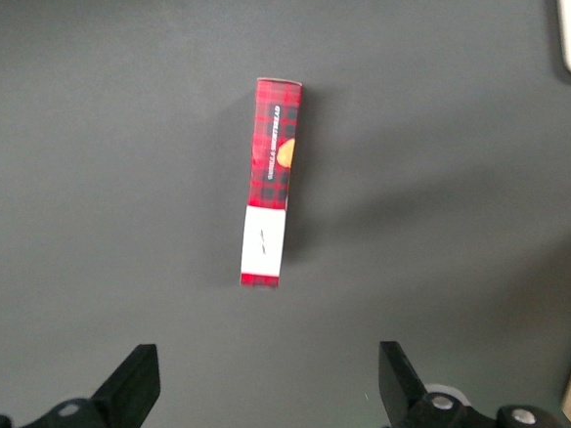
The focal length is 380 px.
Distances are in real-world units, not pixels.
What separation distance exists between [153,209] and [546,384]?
2.049 ft

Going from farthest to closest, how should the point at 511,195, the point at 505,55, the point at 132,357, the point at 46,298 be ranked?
the point at 46,298 > the point at 511,195 > the point at 505,55 > the point at 132,357

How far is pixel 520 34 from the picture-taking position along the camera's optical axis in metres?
0.418

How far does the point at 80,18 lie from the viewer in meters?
0.425

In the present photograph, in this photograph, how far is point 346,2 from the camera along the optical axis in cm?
41.3

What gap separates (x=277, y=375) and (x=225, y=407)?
103mm

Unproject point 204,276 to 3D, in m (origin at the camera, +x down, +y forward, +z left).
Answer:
(0.085, 0.516, 0.110)

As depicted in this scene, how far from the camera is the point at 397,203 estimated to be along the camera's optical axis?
47.9 centimetres

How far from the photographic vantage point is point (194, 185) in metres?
0.479

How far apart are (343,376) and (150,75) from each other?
48.6cm

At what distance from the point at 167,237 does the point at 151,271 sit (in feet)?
0.183

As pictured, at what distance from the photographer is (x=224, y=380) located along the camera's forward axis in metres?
0.568

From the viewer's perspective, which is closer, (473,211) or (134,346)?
(473,211)

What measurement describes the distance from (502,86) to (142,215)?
464 millimetres

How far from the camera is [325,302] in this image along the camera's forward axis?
524 millimetres

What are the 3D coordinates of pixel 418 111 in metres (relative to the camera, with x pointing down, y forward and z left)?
(-0.120, 0.445, -0.157)

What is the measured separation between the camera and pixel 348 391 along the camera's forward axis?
568 millimetres

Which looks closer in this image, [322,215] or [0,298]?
[322,215]

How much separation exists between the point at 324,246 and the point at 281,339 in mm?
156

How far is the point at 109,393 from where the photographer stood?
0.372 feet

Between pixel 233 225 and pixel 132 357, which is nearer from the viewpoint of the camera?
pixel 132 357

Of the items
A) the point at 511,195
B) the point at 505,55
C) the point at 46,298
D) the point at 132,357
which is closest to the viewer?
the point at 132,357

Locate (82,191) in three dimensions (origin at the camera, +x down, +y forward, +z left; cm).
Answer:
(-2.9, 48.4, 25.6)
